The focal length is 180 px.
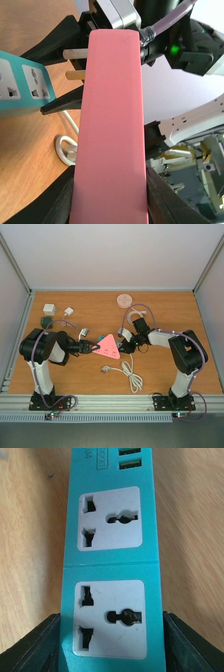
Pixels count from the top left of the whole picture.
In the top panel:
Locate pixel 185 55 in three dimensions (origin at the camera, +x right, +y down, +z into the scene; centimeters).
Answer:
(9.7, -7.5, 24.3)

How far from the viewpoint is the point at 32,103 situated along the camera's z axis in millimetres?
161

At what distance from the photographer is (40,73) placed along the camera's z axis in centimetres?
19.2

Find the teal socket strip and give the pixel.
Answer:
(4,79)

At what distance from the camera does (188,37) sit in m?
0.237

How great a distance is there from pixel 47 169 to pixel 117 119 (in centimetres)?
15.6

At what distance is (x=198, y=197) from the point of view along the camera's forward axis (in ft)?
14.361

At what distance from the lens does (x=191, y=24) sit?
10.45 inches

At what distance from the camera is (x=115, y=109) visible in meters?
0.091

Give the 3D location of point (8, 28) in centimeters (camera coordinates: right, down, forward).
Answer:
(-12.4, -10.0, 21.4)

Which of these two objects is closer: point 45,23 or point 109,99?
point 109,99

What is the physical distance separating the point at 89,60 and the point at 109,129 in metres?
0.042

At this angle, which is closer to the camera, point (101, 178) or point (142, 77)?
point (101, 178)

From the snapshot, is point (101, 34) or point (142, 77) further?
point (142, 77)

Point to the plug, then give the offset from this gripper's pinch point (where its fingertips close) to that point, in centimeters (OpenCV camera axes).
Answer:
(111, 121), offset (0.0, -2.9, -0.7)

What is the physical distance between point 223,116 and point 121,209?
423mm

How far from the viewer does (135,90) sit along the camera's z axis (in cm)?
9.5

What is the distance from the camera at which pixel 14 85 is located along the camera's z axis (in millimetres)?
145
